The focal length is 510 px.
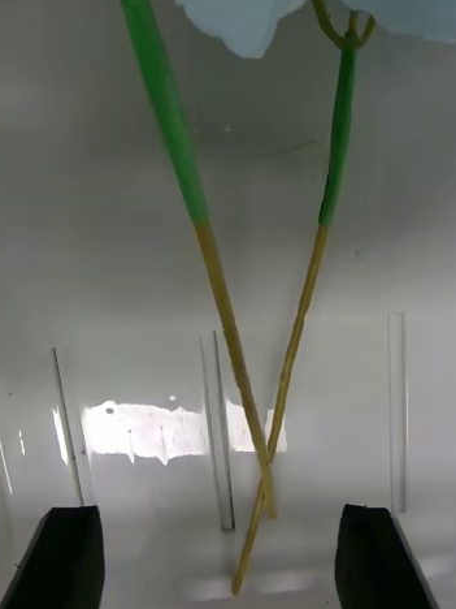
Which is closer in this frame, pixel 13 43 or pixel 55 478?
pixel 13 43

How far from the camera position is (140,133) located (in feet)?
0.487

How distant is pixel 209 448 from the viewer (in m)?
0.176

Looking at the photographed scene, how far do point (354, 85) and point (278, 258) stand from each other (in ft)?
0.183

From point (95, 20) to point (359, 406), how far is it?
0.146m

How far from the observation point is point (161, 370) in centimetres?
16.8

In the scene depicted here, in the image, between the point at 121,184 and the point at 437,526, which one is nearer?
the point at 121,184

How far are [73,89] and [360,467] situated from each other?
15.4 centimetres

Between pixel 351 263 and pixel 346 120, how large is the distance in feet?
0.143

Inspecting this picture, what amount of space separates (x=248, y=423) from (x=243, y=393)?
0.036 feet

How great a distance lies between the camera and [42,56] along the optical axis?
0.140 metres

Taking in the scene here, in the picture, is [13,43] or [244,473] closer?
[13,43]

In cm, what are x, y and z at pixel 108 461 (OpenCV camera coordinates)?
(-4.1, 5.4, 17.8)

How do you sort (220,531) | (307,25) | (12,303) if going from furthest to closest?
(220,531), (12,303), (307,25)

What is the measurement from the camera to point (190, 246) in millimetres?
159

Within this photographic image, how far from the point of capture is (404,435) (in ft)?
0.586

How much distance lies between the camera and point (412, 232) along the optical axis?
0.158 meters

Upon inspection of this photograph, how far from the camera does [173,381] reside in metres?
0.169

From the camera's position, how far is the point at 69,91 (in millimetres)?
143

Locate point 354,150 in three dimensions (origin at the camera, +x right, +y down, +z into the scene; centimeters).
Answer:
(3.8, -4.6, 15.0)

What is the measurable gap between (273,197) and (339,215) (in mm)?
21

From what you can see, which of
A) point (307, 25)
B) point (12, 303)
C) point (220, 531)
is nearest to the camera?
point (307, 25)

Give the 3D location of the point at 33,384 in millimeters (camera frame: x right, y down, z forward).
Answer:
(-64, 26, 169)
